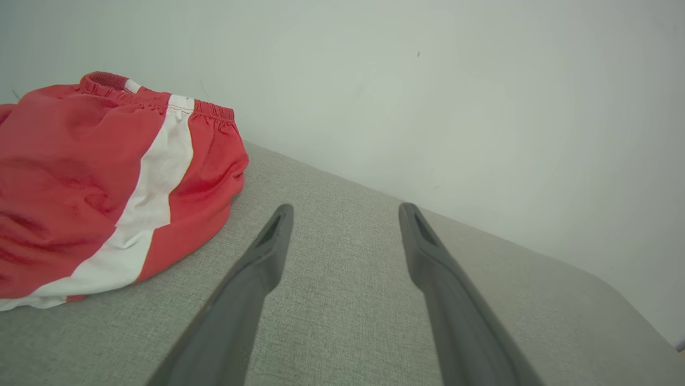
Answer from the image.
Estimate depth: pixel (x=378, y=297).
(A) 57.4 inches (B) 32.3 inches (C) 18.2 inches (D) 10.2 inches
-> (D)
Depth of pixel (x=76, y=64) from the viewer?
(A) 10.5 inches (B) 21.3 inches
-> (B)
From where the camera sits, does pixel (x=350, y=61) lie nearer than pixel (x=542, y=304)?
(A) Yes (B) No
-> (B)
Say the depth of pixel (x=611, y=318).
(A) 9.3 inches (B) 27.5 inches (C) 16.0 inches (D) 47.2 inches
-> (C)
From where this photo was taken, how far away is pixel (x=104, y=267)?
(A) 6.9 inches (B) 12.5 inches (C) 40.4 inches (D) 22.4 inches
-> (A)
please estimate depth for pixel (x=381, y=228)
(A) 8.4 inches (B) 14.2 inches (C) 4.9 inches
-> (B)
